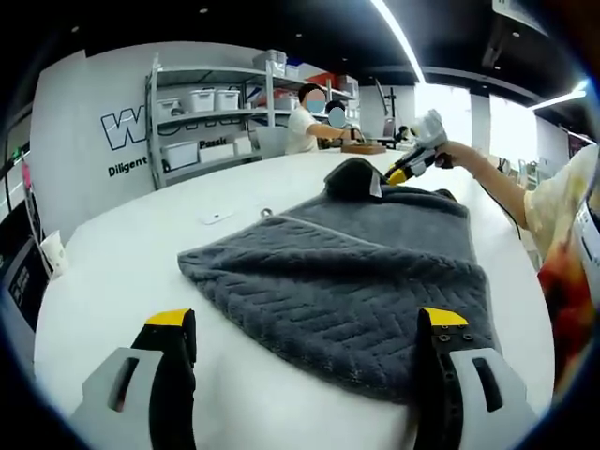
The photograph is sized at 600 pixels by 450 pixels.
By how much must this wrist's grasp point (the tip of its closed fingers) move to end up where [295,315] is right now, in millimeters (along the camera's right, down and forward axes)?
(-4, 22, 22)

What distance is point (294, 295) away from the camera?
0.551 feet

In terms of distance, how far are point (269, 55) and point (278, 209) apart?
114.46 inches

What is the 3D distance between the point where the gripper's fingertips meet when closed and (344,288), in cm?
6.4

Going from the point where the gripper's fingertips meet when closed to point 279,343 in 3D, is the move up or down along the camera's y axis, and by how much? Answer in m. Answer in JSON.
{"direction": "down", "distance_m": 0.036}

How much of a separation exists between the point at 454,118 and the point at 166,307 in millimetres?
6314

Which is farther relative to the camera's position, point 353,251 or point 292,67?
point 292,67

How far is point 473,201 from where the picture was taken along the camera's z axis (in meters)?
0.406

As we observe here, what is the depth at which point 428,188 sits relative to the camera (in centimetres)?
49.6

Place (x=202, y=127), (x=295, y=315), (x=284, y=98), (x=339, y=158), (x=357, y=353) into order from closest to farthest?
(x=357, y=353)
(x=295, y=315)
(x=339, y=158)
(x=202, y=127)
(x=284, y=98)

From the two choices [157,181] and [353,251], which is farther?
[157,181]

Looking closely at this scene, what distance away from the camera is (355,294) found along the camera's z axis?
165 mm

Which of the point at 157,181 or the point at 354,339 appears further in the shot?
the point at 157,181

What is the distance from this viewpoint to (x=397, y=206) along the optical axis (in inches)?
14.32

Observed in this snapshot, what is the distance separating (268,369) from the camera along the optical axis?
0.371ft

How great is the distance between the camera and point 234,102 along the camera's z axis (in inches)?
74.13

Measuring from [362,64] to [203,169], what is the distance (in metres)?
4.341

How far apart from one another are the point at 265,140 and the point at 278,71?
5.032 ft

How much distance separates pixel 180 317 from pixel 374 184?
396 mm

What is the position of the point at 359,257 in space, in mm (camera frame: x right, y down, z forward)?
(53, 32, 182)

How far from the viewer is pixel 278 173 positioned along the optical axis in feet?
2.333

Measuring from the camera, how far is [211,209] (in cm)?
41.6

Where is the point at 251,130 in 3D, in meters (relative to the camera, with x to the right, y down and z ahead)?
(-0.801, -1.437, 2.750)

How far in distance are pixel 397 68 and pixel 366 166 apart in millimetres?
5463

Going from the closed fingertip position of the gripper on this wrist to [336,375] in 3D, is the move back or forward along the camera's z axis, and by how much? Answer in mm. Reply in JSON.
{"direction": "back", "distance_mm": 23}

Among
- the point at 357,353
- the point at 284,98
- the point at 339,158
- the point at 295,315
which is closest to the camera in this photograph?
the point at 357,353

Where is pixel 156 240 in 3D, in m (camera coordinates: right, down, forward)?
(-0.274, 0.030, 0.293)
